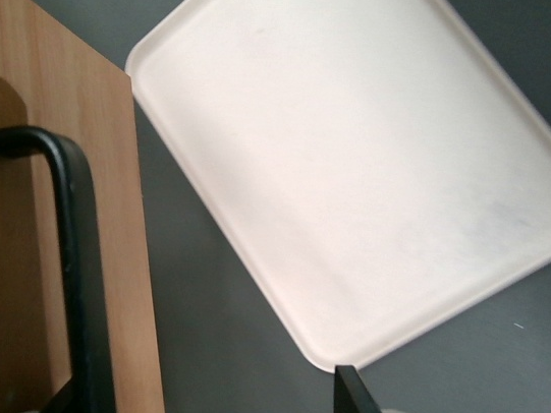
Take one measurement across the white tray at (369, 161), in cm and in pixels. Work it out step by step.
Real size ≈ 28.2 cm
Opposite edges: (220, 226), (486, 53)
Size in the image = √((486 − 220)² + (226 − 53)²) = 317 px
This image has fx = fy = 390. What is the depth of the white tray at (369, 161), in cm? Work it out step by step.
Depth = focal length × real size ÷ size in the image = 390 × 28.2 ÷ 317 = 34.7 cm
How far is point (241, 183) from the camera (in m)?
0.391
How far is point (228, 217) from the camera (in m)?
0.395
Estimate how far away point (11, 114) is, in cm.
15.0
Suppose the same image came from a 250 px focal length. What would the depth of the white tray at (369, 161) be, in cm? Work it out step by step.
Depth = focal length × real size ÷ size in the image = 250 × 28.2 ÷ 317 = 22.2 cm
